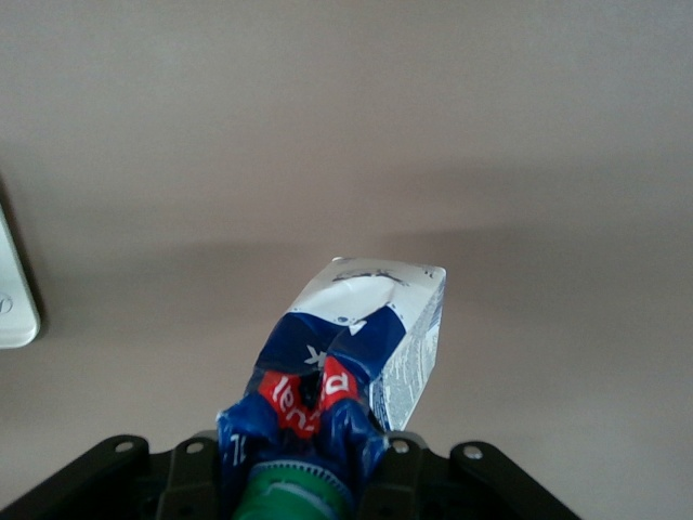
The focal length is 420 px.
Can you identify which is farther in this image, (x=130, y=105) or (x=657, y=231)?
(x=657, y=231)

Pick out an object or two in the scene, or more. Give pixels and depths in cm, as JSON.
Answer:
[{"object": "carton", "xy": [357, 347], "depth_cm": 15.2}, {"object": "green cap", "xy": [292, 493], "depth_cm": 9.9}]

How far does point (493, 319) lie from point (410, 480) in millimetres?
412

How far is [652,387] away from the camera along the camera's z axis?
1.712 feet

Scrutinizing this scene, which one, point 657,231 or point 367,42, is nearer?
point 367,42

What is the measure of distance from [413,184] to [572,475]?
470 millimetres

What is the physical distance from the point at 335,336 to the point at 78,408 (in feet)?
1.694

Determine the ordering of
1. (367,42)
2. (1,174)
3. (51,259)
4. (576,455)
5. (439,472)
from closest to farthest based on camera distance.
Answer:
(439,472)
(367,42)
(1,174)
(51,259)
(576,455)

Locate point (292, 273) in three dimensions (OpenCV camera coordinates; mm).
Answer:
(-61, 13, 458)

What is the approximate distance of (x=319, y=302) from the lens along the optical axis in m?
0.176

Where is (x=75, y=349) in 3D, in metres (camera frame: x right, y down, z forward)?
(-0.322, 0.103, 0.488)

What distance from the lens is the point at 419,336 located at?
216 mm

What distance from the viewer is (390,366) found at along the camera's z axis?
159mm

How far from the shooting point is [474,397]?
0.523 metres

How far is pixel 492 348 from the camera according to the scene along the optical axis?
0.497 metres

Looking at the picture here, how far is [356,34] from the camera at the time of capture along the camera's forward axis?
14.74 inches

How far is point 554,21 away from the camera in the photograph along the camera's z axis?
374mm

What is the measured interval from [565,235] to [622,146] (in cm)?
10.1
